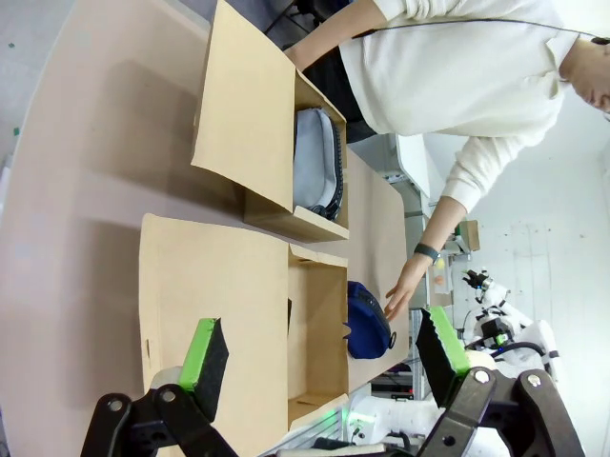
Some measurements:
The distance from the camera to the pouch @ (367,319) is 28.7 inches.
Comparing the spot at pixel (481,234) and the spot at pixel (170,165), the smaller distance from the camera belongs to the spot at pixel (170,165).
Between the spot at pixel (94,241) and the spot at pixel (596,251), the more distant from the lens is the spot at pixel (596,251).
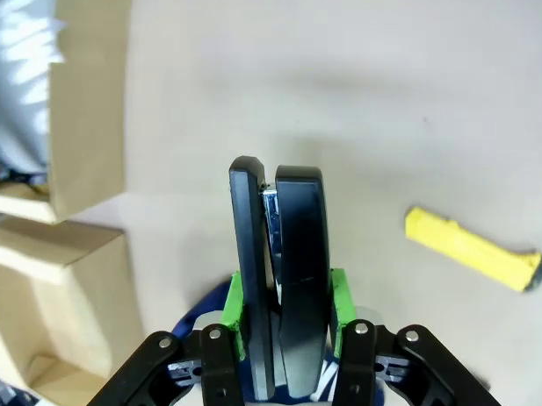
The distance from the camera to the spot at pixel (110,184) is 9.3 inches.
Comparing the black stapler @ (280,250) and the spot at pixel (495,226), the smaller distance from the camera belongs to the black stapler @ (280,250).
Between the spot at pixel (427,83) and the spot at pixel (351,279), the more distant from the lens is the spot at pixel (351,279).
